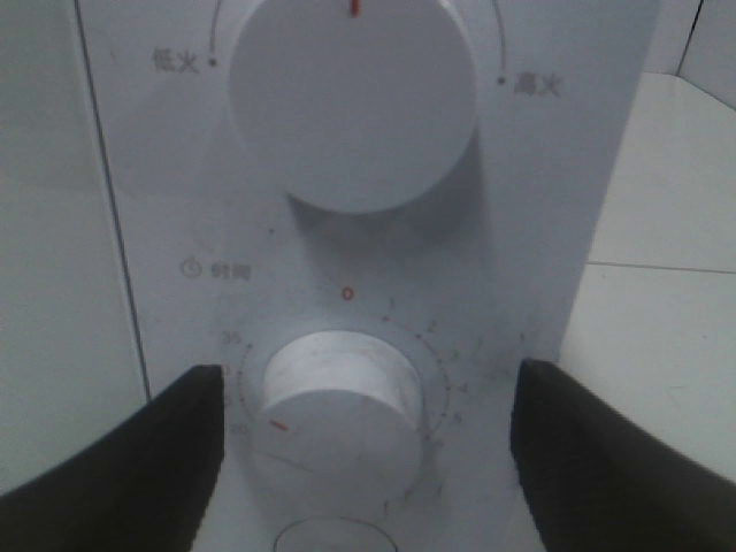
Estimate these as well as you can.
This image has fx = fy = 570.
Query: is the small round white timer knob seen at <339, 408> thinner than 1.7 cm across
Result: no
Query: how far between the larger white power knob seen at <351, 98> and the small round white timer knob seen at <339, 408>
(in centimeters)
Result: 6.1 cm
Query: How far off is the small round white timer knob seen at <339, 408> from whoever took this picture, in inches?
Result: 4.5 in
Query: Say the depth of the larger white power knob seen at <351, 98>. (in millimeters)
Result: 84 mm
